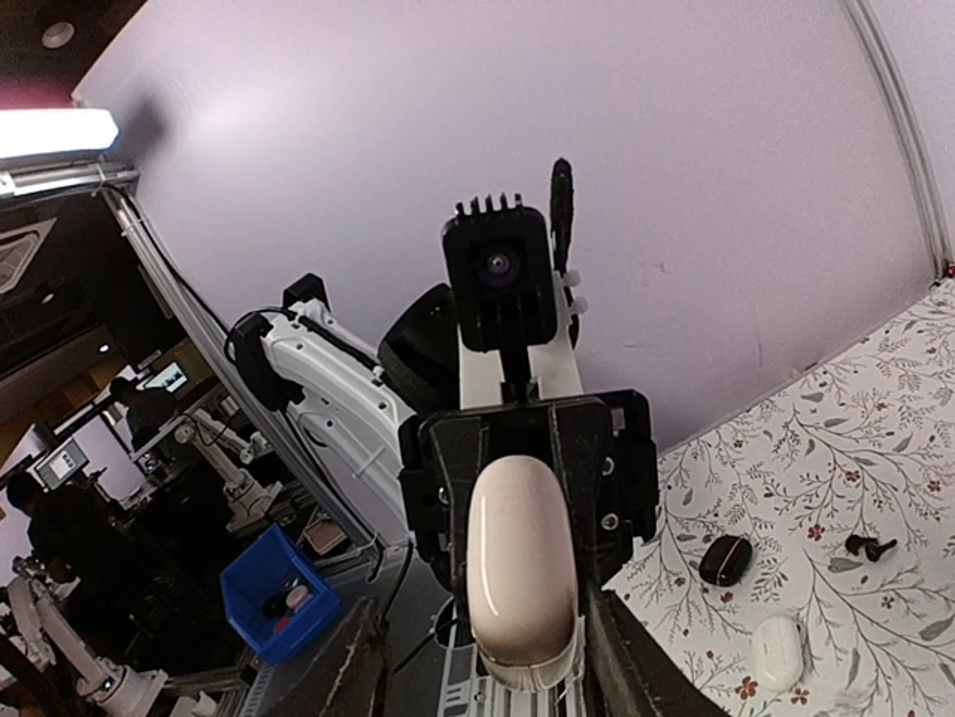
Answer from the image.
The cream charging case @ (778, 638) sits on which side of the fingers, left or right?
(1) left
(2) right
(2)
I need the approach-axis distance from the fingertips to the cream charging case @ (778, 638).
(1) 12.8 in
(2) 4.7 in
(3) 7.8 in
(2)
